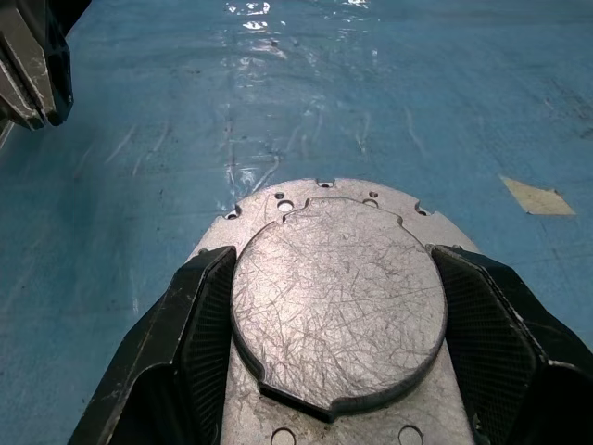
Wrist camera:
Operator: Say whether pixel x=291, y=232 sits closer to the lens than pixel x=389, y=393 does.
Robot: no
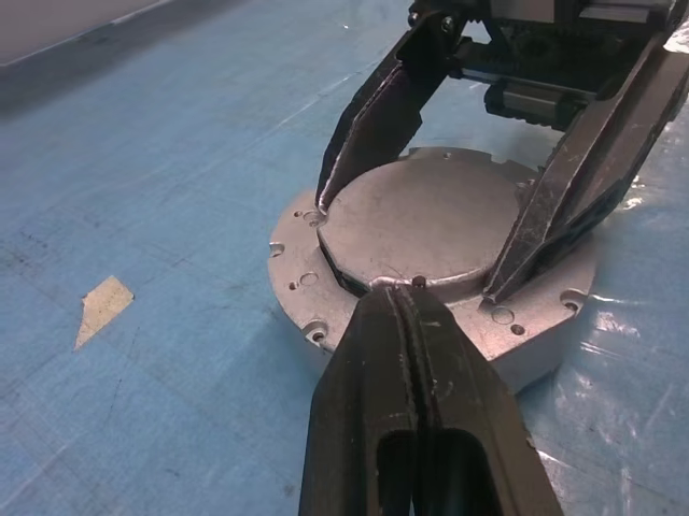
Operator: Say whether pixel x=301, y=280 sits closer to the lens than the motor housing located at x=506, y=323 does.
Robot: no
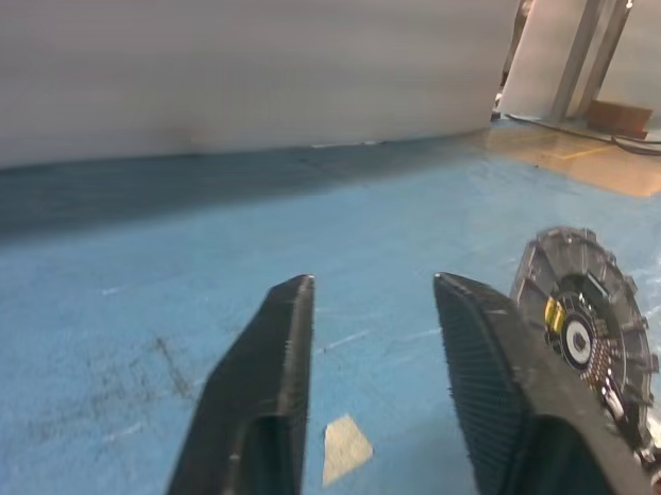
Operator: Say whether the small pale scrap located at x=345, y=448 sits closer to the lens than pixel x=152, y=236 does.
Robot: yes
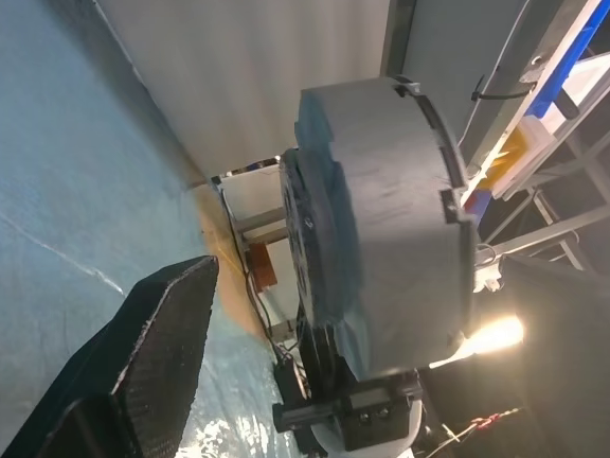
Operator: Say whether the motor housing located at x=384, y=215 sits closer to the lens than pixel x=150, y=353 does.
Robot: no
